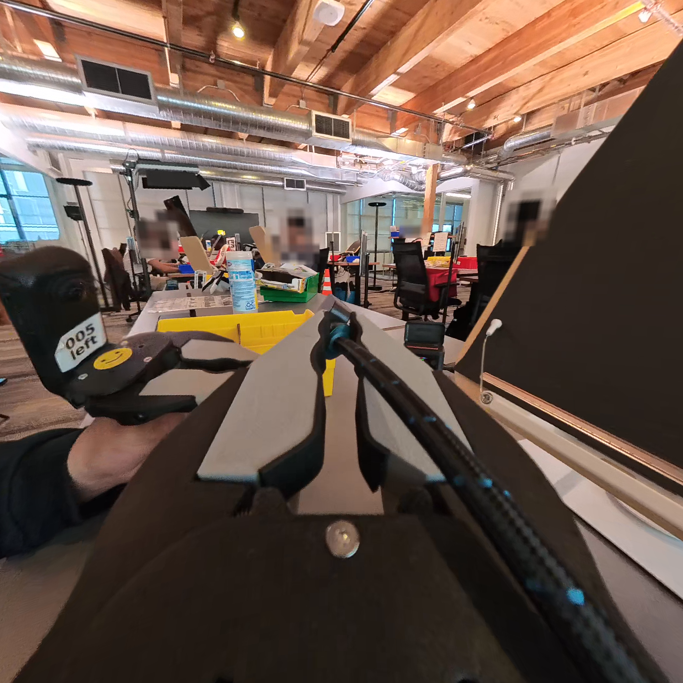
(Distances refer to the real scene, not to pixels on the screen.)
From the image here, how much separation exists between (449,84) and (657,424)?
5.867m

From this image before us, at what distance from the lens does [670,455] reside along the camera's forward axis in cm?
17.6

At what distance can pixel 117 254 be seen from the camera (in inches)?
136.61

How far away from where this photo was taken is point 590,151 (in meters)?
4.826

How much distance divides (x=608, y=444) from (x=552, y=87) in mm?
6265

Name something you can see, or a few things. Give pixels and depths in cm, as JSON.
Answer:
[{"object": "wipes canister", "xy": [242, 281], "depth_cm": 93.9}, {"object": "plug", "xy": [334, 342], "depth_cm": 12.2}]

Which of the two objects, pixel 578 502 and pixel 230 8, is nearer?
pixel 578 502

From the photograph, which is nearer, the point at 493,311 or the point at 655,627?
the point at 655,627

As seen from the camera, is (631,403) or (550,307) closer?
(631,403)

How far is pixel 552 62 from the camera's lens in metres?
3.966

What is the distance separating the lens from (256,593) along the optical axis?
4.3cm

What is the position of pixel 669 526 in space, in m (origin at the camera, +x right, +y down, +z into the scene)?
(0.183, 0.103, 0.160)

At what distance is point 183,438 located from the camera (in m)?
0.072

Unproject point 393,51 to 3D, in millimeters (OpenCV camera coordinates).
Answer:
(650, -3595, 3551)

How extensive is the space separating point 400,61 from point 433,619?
16.193 feet

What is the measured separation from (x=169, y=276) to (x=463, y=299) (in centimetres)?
434.6

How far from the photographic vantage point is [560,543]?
0.174ft

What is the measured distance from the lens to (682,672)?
0.162m
